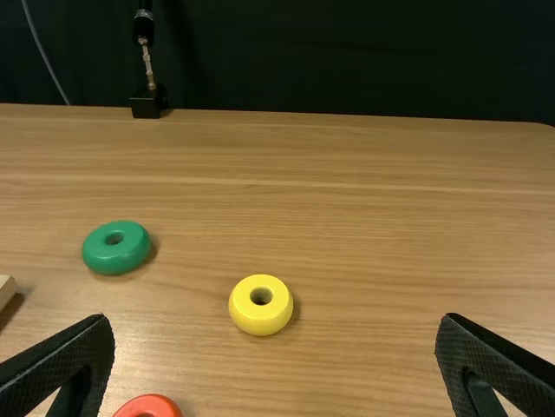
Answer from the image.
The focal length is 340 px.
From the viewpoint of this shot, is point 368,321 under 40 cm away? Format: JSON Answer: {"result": true}
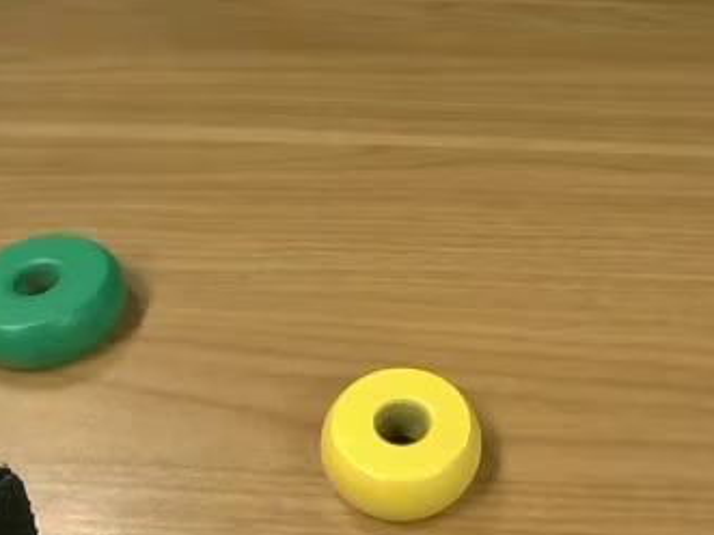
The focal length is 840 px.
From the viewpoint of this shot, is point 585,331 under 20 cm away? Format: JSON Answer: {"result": false}
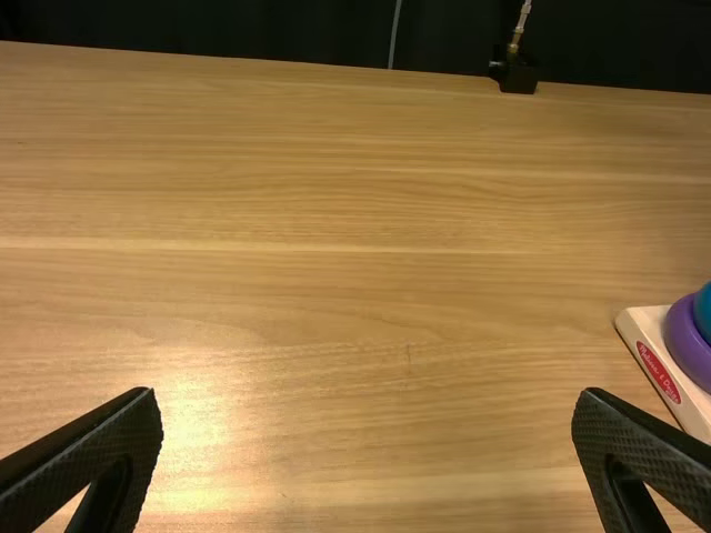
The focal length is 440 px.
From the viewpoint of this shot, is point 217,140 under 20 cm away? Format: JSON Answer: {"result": false}
